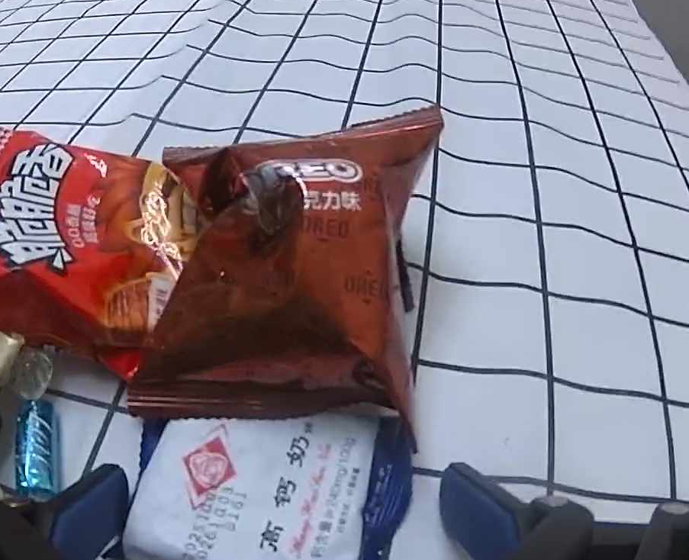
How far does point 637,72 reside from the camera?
0.347 m

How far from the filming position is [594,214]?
23.9 cm

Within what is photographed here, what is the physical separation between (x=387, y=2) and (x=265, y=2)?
8.9 cm

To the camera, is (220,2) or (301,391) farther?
(220,2)

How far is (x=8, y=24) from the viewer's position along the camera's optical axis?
0.396 m

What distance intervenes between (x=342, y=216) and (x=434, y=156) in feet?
0.443

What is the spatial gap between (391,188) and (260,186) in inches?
1.35

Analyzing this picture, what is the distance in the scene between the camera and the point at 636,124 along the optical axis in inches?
11.70

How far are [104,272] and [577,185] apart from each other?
0.209 meters

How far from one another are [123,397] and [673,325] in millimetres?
208

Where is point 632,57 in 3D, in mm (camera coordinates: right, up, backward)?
(217, 170, -363)

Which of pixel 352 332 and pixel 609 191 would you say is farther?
pixel 609 191

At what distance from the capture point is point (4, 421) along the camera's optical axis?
0.161 metres

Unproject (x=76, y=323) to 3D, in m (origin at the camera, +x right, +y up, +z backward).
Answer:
(-0.077, -0.012, -0.152)

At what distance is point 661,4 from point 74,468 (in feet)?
2.528

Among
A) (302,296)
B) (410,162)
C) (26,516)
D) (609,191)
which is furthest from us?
(609,191)

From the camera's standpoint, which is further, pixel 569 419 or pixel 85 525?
pixel 569 419

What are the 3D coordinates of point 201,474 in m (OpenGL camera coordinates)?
(-0.037, -0.051, -0.140)

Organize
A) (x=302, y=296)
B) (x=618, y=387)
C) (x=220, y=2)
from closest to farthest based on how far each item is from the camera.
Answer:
(x=302, y=296)
(x=618, y=387)
(x=220, y=2)

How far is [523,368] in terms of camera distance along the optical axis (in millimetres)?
184

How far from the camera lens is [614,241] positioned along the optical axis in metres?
0.229

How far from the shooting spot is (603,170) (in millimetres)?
263

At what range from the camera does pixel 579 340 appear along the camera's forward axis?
19.3 cm
